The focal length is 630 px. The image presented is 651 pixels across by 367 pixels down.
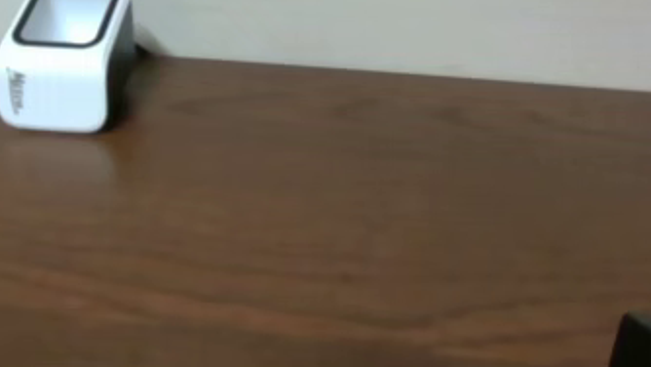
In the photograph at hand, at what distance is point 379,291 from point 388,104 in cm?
23.2

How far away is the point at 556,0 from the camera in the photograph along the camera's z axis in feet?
1.846

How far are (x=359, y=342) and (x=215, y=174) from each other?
172 millimetres

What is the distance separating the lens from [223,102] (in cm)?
53.1

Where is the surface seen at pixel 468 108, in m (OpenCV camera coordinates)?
(0.122, -0.065, 0.552)

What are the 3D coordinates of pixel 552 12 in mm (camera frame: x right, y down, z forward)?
(200, -152, 568)

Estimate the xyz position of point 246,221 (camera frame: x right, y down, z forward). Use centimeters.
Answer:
(-5.0, 2.4, 39.7)

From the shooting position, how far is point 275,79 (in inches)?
22.64

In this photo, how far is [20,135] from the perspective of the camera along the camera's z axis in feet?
1.527

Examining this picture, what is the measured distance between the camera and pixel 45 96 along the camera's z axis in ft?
1.487

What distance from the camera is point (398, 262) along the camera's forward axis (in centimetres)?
37.5

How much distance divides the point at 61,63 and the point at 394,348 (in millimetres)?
307

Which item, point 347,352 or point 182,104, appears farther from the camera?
point 182,104

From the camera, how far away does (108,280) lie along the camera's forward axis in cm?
34.5

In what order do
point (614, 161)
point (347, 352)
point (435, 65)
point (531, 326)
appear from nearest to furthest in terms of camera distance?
1. point (347, 352)
2. point (531, 326)
3. point (614, 161)
4. point (435, 65)

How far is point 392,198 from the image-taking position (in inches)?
16.90

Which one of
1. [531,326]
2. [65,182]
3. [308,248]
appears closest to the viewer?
[531,326]

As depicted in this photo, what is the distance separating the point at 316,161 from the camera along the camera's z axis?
0.461 m

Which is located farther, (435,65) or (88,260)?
(435,65)

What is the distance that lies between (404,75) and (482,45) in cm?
7.5

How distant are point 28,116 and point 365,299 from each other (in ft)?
0.970

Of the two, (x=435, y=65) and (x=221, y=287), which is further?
(x=435, y=65)

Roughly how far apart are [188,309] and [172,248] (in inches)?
2.03
